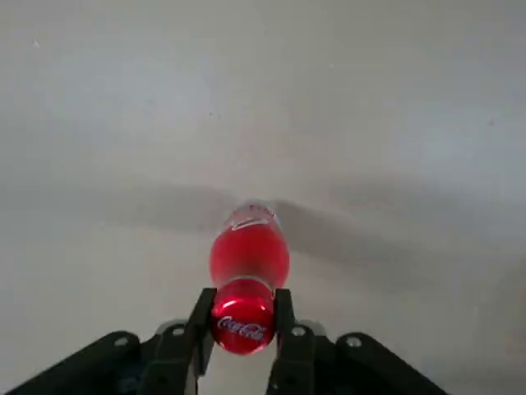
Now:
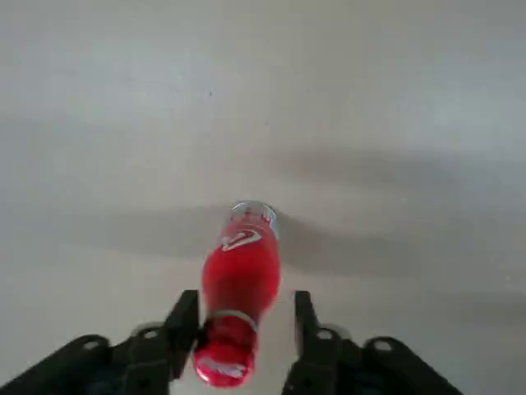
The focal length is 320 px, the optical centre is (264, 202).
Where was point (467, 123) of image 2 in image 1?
[427, 154]
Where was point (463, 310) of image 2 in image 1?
[418, 313]
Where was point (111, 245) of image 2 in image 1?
[124, 232]
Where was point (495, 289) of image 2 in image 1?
[446, 296]
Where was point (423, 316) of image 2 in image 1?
[385, 315]
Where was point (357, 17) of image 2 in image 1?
[342, 64]
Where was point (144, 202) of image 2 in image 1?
[156, 198]
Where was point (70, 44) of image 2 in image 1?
[110, 65]
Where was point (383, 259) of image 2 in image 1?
[353, 263]
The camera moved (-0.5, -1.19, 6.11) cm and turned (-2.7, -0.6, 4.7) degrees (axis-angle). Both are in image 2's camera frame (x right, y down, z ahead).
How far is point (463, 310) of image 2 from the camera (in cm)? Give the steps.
In image 1: (418, 313)
Lens distortion: small
Corrected for the turn = (418, 313) rotated by (2.7, 0.6, -4.7) degrees = (428, 284)
Parallax in x = 428 - 463 = -35 px
Pixels from centre = 428 - 264 = 164 px
Depth = (focal length * move right - pixels from centre * move ahead) / parallax = (320 * (-0.5) - 164 * 6.11) / (-35) = (-160 - 1002.04) / (-35) = -1162.04 / (-35) = 33.2 cm
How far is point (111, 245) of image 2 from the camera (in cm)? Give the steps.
In image 1: (124, 232)
Lens distortion: small
Corrected for the turn = (124, 232) rotated by (2.7, 0.6, -4.7) degrees = (131, 228)
Parallax in x = 131 - 111 = 20 px
Pixels from centre = 131 - 264 = -133 px
Depth = (focal length * move right - pixels from centre * move ahead) / parallax = (320 * (-0.5) - (-133) * 6.11) / 20 = (-160 - (-812.63)) / 20 = 652.63 / 20 = 32.6 cm
